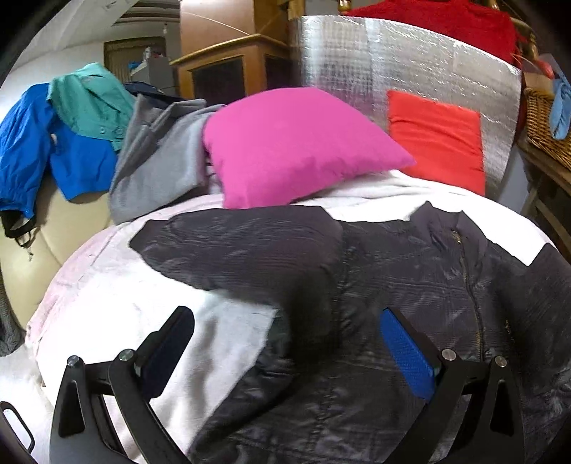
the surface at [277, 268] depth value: 7.1 inches
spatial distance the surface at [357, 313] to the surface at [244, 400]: 5.8 inches
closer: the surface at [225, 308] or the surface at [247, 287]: the surface at [247, 287]
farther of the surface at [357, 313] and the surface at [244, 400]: the surface at [357, 313]
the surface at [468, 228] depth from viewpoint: 11.9 inches
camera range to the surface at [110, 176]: 15.5 inches
